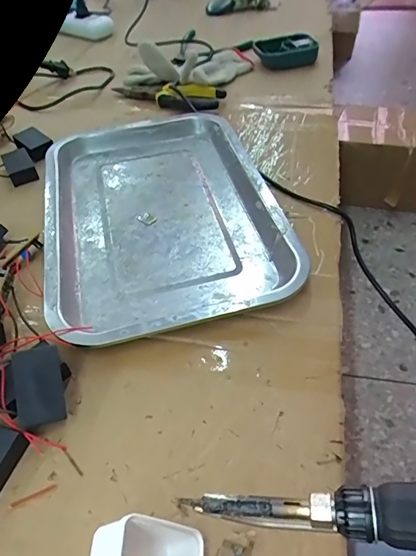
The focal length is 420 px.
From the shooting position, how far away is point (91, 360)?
31.3 cm

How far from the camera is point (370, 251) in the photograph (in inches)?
60.52

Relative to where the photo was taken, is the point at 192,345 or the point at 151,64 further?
the point at 151,64

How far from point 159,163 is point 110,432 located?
0.310 metres

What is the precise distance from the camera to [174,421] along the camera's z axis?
0.278 meters

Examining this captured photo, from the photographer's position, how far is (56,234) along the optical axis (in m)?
0.381

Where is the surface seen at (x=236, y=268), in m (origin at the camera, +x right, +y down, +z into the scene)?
(0.024, -0.008, 0.364)

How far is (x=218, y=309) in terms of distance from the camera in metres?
0.314

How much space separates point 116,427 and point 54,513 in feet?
0.191

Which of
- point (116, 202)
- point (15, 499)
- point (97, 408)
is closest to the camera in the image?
point (15, 499)

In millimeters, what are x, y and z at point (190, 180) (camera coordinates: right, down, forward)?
(-19, -105, 457)

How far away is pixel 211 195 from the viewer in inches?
17.12

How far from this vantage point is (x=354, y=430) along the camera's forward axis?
107.1 cm

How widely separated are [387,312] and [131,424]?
46.30 inches

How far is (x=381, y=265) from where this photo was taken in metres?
1.476

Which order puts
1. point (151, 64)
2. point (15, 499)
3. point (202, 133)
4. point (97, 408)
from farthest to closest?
point (151, 64), point (202, 133), point (97, 408), point (15, 499)

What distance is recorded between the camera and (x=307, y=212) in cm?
40.8

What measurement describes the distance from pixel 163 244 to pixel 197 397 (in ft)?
0.503

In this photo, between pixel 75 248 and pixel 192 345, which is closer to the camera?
pixel 192 345

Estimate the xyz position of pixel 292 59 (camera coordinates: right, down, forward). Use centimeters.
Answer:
(12.9, -33.5, 64.8)

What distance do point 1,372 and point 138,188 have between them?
0.788 feet

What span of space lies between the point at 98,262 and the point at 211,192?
0.455 feet

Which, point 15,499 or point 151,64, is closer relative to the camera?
point 15,499
